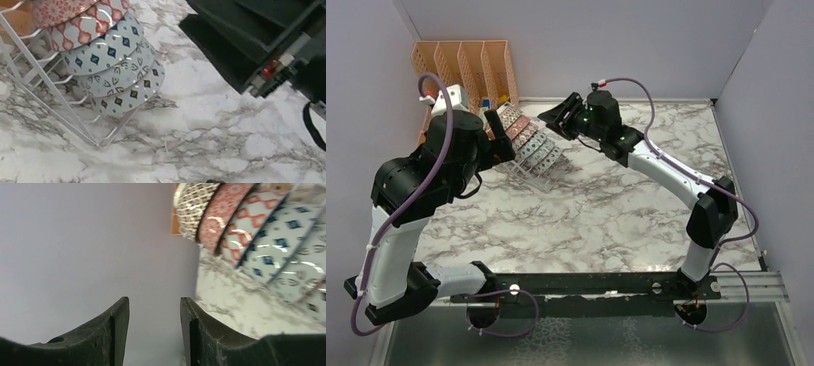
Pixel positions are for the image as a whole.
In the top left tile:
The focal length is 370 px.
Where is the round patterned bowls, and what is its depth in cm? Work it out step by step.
Pixel: (93, 20)
Edge pixels: (51, 45), (125, 0)
Size in pixels = √((125 − 51)² + (45 − 0)²) = 87 px
Actual size ≈ 10.2 cm
Depth = focal length × actual size / size in pixels = 370 × 10.2 / 87 = 43.4 cm
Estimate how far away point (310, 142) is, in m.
0.708
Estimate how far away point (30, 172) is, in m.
0.551
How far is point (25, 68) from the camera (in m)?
0.573
